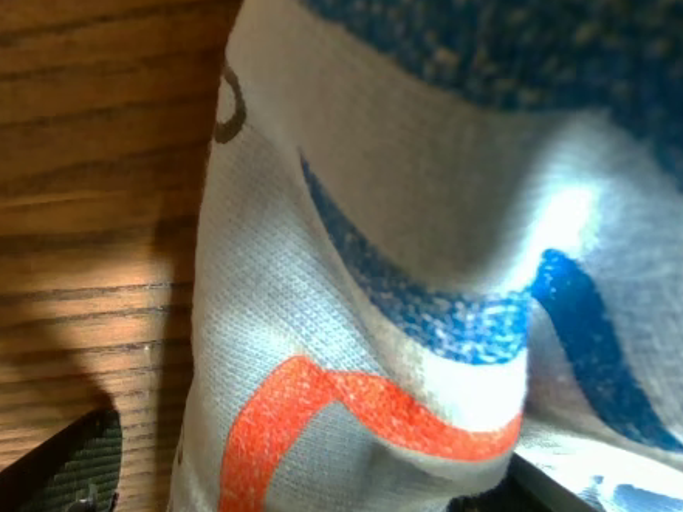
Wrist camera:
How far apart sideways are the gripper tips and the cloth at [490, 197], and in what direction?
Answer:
right by 2.1cm
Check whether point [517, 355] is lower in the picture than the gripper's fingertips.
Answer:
no
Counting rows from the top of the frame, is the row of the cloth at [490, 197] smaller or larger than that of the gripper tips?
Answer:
smaller
